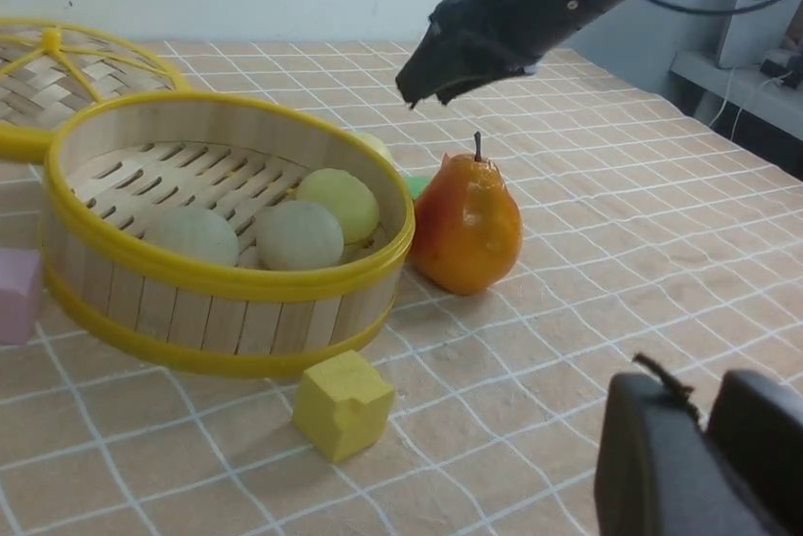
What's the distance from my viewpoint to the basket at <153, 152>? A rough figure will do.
Somewhere near 0.59 meters.
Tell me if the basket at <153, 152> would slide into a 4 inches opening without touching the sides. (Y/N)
N
